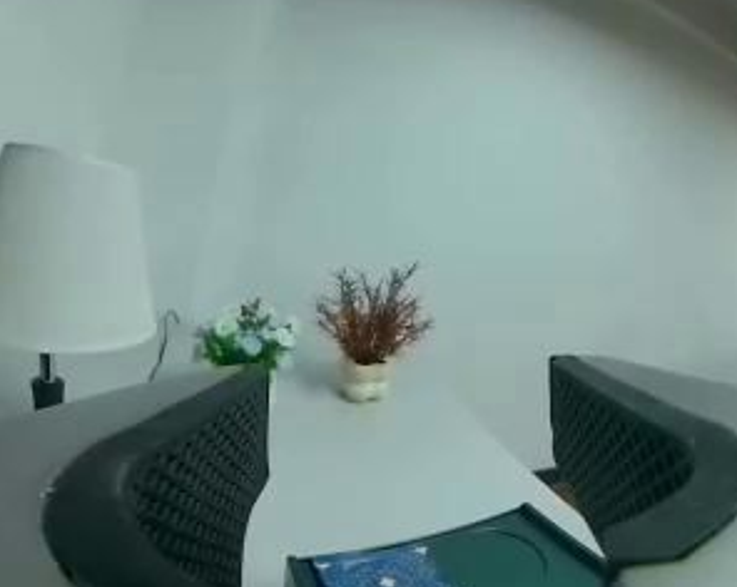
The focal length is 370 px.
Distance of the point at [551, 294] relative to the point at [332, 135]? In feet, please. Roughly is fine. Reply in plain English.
A string stretched from the point at [332, 135] to the point at [551, 294] would measure 4 feet.
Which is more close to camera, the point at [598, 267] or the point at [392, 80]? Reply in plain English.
Looking at the point at [598, 267] and the point at [392, 80], the camera sits closer to the point at [392, 80].
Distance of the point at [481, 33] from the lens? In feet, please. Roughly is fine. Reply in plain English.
The depth of the point at [481, 33] is 4 feet.
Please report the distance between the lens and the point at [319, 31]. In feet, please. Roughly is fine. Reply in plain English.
The distance between the lens and the point at [319, 31] is 4 feet.
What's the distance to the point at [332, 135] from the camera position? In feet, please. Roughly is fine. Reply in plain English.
The distance from the camera to the point at [332, 135] is 4 feet.
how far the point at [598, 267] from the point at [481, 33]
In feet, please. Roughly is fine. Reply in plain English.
The point at [598, 267] and the point at [481, 33] are 4 feet apart.
